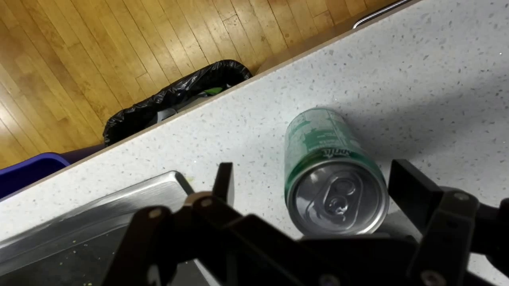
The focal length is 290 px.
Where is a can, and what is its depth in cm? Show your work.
Location: (324, 139)
Endpoints: (284, 173), (380, 168)
Apparent size = sqrt((380 - 284)**2 + (173 - 168)**2) = 96 px
Actual size ~ 5.3 cm
Depth = focal length * actual size / apparent size = 290 * 5.3 / 96 = 16.0 cm
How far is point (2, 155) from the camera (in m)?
1.330
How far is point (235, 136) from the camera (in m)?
0.257
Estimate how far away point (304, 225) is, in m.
0.169
